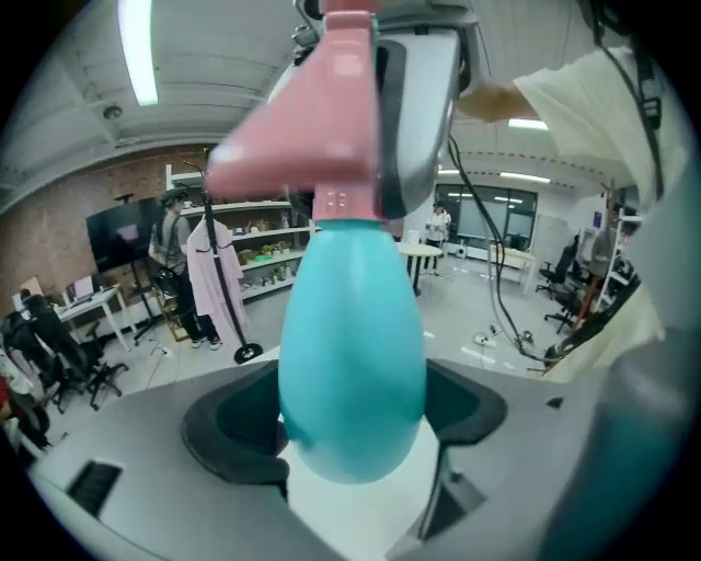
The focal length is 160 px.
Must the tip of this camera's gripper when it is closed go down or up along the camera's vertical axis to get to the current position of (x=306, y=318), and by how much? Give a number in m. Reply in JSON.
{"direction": "up", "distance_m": 0.040}

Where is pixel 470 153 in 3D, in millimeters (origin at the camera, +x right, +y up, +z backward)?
(2940, 3079, -2888)

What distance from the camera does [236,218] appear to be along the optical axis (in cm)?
217.0

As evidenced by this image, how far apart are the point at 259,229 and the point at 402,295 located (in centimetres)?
275.7

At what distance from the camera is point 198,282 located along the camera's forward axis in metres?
0.924

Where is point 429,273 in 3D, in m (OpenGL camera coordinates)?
(1.779, 0.157, -3.440)

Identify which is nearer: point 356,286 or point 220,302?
point 356,286

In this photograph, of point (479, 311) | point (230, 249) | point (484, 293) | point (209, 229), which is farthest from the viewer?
point (484, 293)

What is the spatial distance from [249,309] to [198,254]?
4.917ft

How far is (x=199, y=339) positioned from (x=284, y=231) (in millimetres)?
1875

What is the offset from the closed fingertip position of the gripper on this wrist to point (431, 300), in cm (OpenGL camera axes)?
(124.9, -26.0, -227.8)

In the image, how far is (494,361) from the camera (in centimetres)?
122.3

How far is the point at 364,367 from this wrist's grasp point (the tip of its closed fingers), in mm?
65

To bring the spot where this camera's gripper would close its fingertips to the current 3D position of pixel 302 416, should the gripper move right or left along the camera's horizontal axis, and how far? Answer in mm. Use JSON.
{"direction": "left", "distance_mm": 26}

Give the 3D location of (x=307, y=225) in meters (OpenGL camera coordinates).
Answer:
(-0.738, 0.973, -2.778)

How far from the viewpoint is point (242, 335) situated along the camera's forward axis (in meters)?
1.343

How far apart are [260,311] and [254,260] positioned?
2.657ft

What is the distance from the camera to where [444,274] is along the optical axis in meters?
3.393

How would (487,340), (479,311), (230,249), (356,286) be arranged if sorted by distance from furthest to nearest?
1. (479,311)
2. (487,340)
3. (230,249)
4. (356,286)

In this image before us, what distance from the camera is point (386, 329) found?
0.181 feet

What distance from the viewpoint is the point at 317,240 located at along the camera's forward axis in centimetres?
6.2

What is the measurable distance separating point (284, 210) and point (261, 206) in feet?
1.784

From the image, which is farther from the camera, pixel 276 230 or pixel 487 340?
pixel 276 230

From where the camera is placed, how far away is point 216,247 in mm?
1034

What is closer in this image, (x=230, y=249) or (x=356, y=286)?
(x=356, y=286)

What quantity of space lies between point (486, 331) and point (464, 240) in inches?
169.20

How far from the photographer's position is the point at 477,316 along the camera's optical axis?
193.1 centimetres
